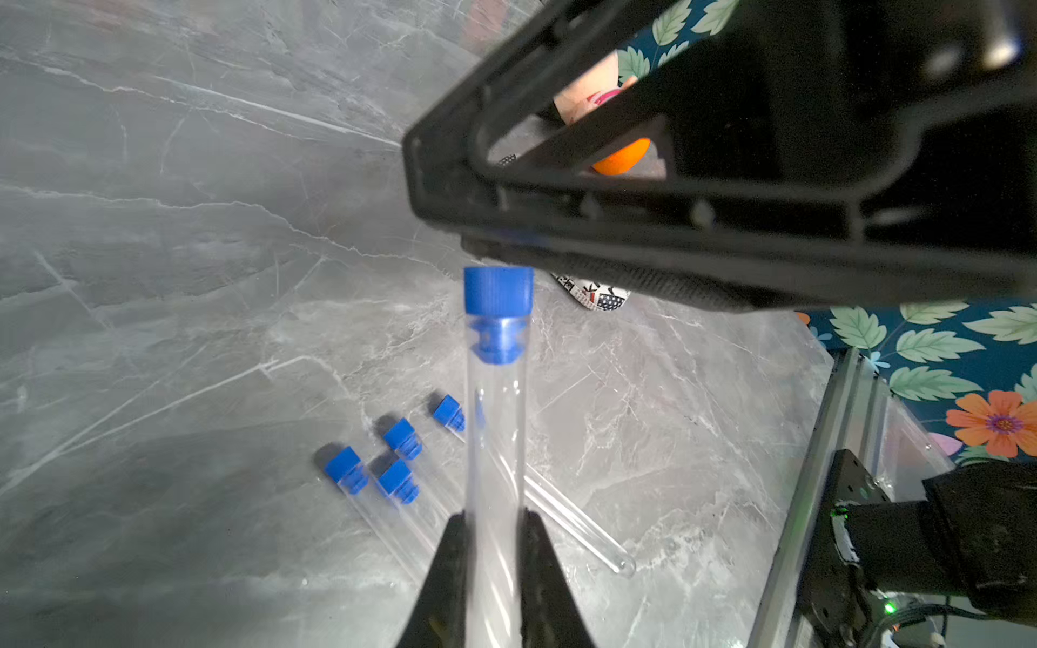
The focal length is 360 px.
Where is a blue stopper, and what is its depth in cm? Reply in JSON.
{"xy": [343, 468], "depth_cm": 18.5}
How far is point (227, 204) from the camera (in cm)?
22.8
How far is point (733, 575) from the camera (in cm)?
27.3
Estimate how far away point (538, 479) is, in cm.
23.9
